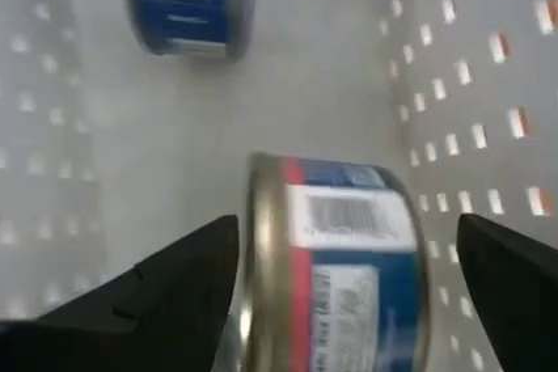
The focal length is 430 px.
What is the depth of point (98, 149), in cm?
17.8
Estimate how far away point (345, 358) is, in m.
0.100
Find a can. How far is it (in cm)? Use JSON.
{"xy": [333, 303], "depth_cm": 9.9}
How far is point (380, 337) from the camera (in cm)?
10.1
